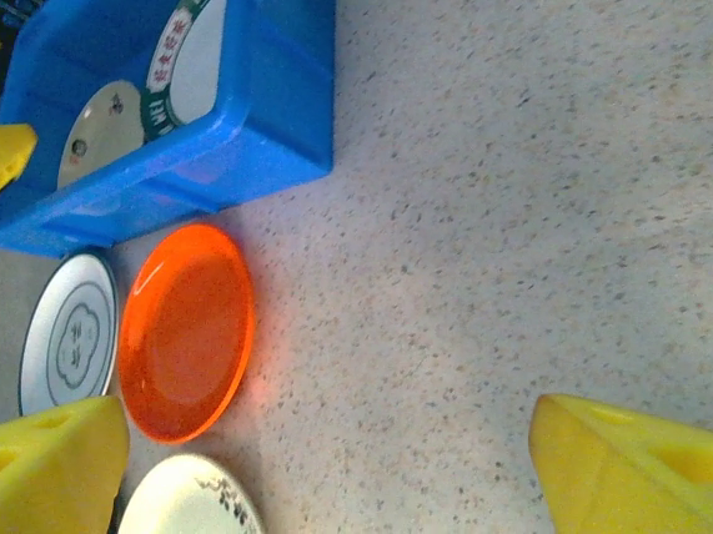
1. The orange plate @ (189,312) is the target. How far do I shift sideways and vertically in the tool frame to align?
left 9.8 centimeters; down 13.4 centimeters
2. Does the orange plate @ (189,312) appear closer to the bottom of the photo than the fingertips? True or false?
false
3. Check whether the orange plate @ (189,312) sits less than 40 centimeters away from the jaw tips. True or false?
true
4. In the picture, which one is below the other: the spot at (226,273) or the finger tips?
the finger tips
